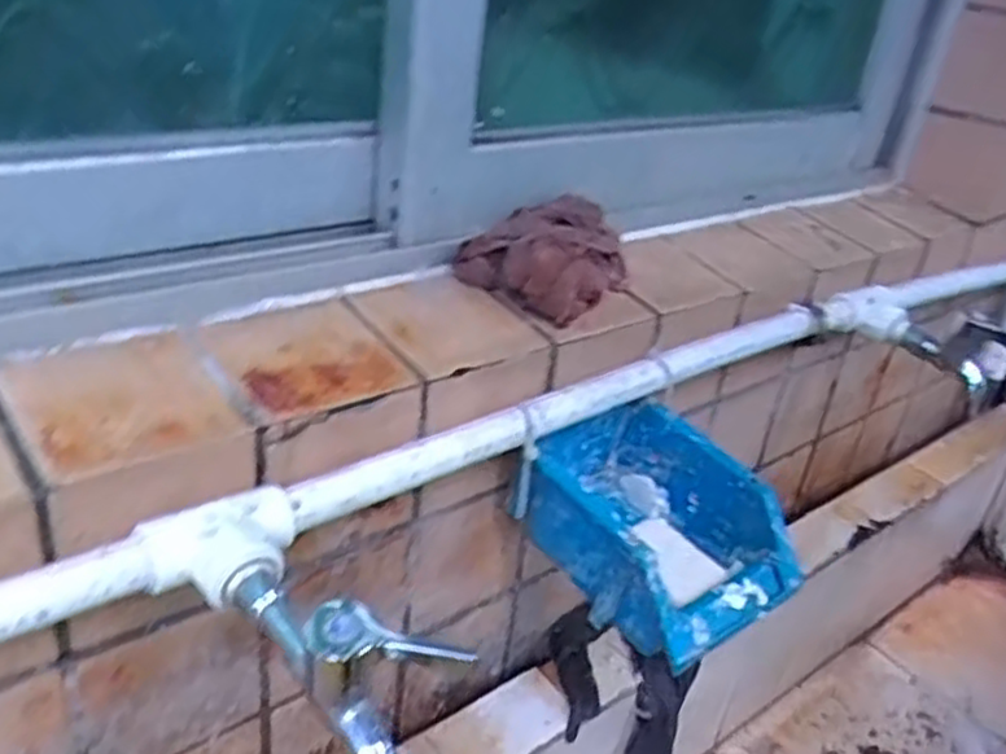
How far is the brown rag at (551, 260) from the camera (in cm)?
63.1
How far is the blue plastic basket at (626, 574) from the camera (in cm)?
58.8
